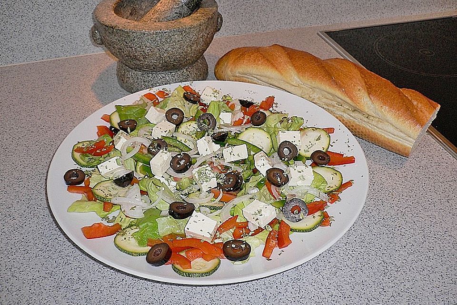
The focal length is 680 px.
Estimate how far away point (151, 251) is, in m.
0.590
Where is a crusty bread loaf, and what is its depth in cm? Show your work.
Position in the image: (336, 92)
Endpoints: (228, 52), (428, 127)
Size in the image = √((428 - 228)² + (127 - 52)²) = 214 px
Actual size ≈ 25.5 cm
Distance = focal length × actual size / size in the image = 680 × 25.5 / 214 = 81.0 cm
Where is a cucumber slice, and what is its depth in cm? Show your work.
Position in the image: (198, 268)
Endpoints: (173, 270), (220, 264)
Size in the image = √((220 - 173)² + (270 - 264)²) = 47 px
Actual size ≈ 4.0 cm
Distance = focal length × actual size / size in the image = 680 × 4.0 / 47 = 57.9 cm
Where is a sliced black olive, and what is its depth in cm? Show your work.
Position in the image: (236, 250)
Endpoints: (222, 249), (250, 251)
Size in the image = √((250 - 222)² + (251 - 249)²) = 28 px
Actual size ≈ 2.4 cm
Distance = focal length × actual size / size in the image = 680 × 2.4 / 28 = 58.3 cm
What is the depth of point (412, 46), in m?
1.046
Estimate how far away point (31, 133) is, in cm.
83.2
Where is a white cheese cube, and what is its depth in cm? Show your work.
Position in the image: (259, 213)
Endpoints: (243, 211), (276, 215)
Size in the image = √((276 - 243)² + (215 - 211)²) = 33 px
Actual size ≈ 3.1 cm
Distance = focal length × actual size / size in the image = 680 × 3.1 / 33 = 63.9 cm
